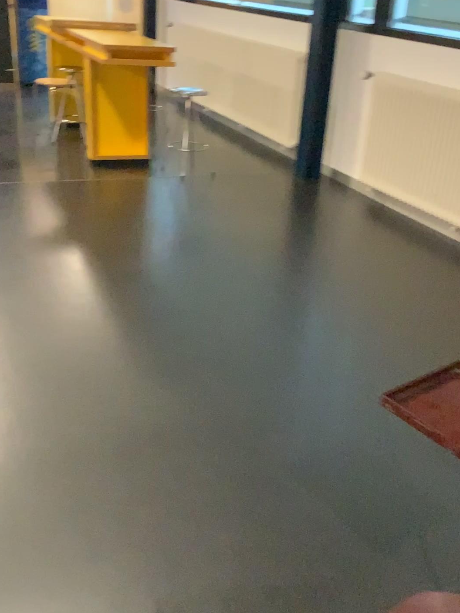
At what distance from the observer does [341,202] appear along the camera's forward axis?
4.91 meters

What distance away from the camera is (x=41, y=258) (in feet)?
11.9

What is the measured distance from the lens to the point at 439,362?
2836mm

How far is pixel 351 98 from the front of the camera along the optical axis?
5.04 metres

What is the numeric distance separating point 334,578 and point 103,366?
128 cm

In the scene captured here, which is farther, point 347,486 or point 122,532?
point 347,486

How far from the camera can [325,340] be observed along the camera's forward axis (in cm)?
296

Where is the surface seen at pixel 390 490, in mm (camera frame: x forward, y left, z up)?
(2079, -490, -562)

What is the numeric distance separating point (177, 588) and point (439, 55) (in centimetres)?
373

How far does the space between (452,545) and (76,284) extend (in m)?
2.14

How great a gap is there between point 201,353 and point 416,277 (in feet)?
4.89

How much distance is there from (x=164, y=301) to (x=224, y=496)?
4.57 feet

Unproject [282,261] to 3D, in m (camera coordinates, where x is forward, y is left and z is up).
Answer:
(3.80, -0.29, 0.24)

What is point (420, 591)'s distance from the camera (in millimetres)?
1708

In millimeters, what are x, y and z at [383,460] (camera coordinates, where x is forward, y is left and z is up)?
(2215, -500, -502)

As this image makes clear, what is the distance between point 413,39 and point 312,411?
3025mm

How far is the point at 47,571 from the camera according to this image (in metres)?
1.72

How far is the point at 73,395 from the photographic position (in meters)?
2.47

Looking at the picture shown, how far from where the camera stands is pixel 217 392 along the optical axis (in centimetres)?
253
